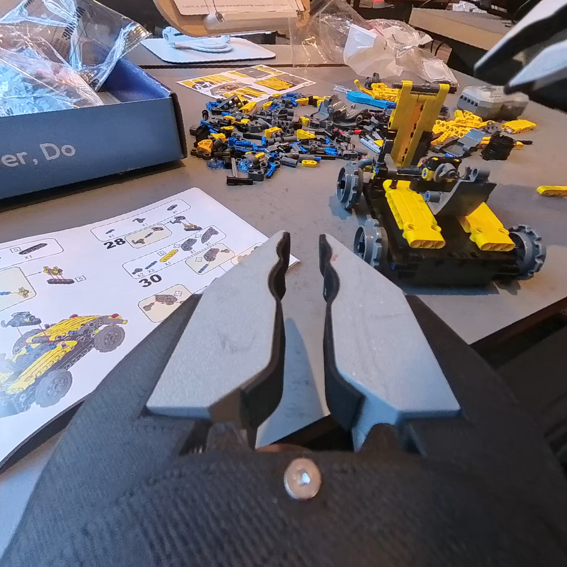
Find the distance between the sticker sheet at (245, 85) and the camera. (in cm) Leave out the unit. 47.1
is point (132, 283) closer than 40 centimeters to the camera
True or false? true
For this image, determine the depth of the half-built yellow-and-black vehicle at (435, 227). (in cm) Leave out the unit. 19.3
